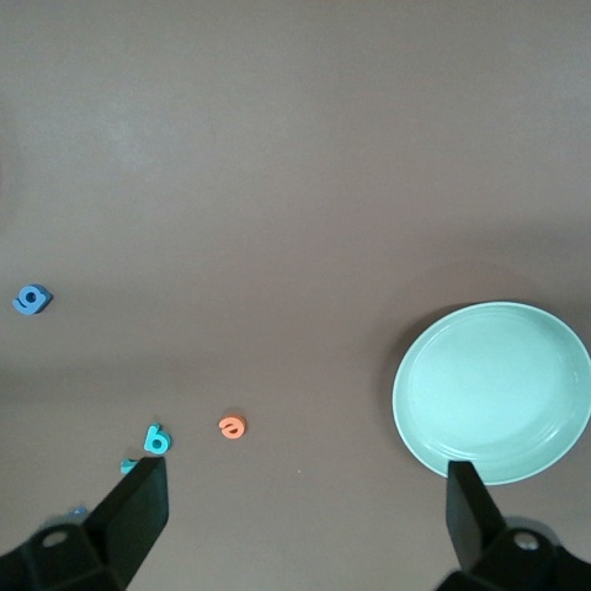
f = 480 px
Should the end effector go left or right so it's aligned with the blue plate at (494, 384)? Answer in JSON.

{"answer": "right"}

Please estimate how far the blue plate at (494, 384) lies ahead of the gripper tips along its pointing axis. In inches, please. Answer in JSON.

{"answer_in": 12.4}

